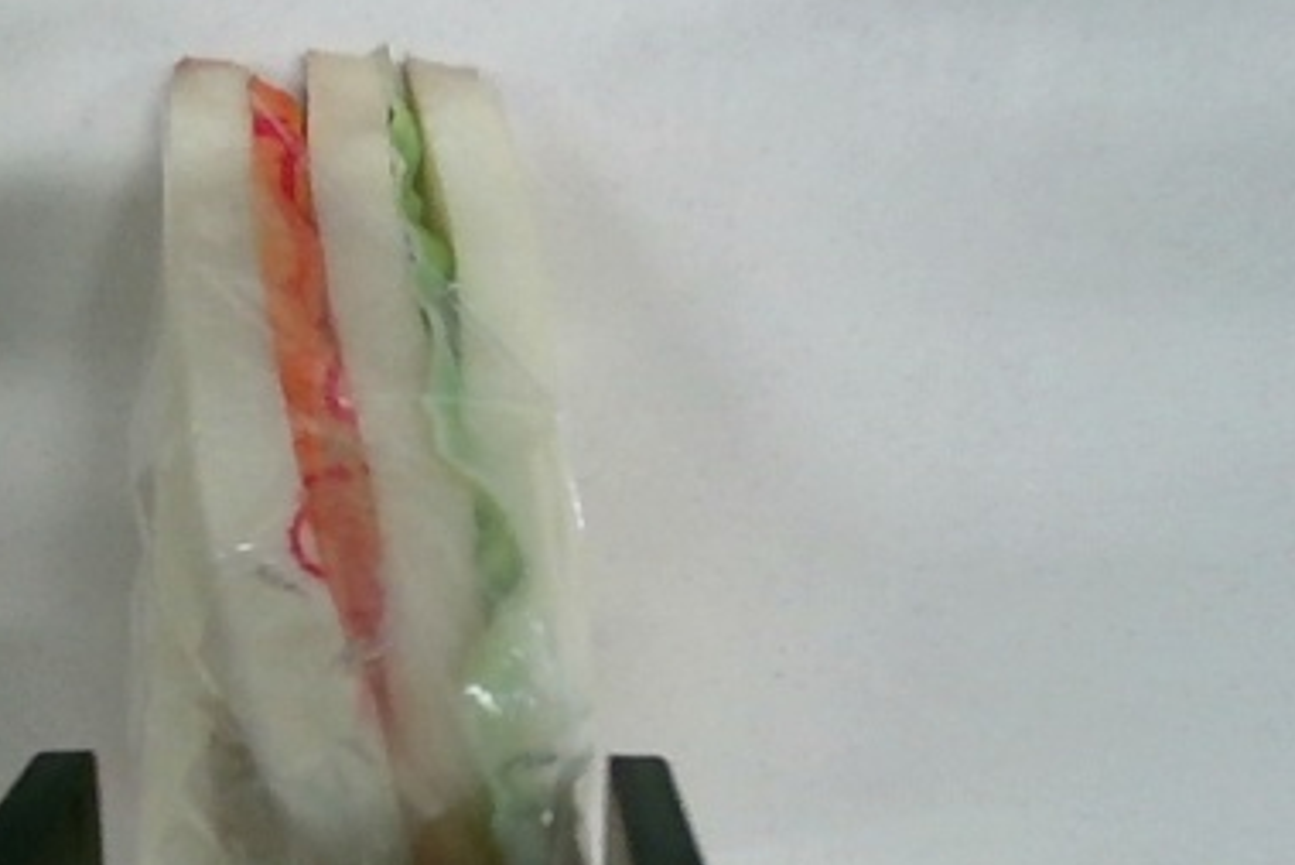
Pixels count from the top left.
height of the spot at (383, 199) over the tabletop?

It's 45 millimetres up.

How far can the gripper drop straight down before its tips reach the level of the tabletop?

I'd estimate 62 millimetres.

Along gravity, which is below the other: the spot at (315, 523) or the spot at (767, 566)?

It's the spot at (767, 566).

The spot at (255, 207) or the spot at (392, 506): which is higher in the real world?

It's the spot at (392, 506).

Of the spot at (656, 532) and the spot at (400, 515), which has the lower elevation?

It's the spot at (656, 532).

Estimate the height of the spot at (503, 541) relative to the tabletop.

Its height is 73 millimetres.

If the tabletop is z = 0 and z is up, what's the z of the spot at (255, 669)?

It's 80 millimetres up.

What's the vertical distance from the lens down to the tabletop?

The camera is at 211 millimetres.

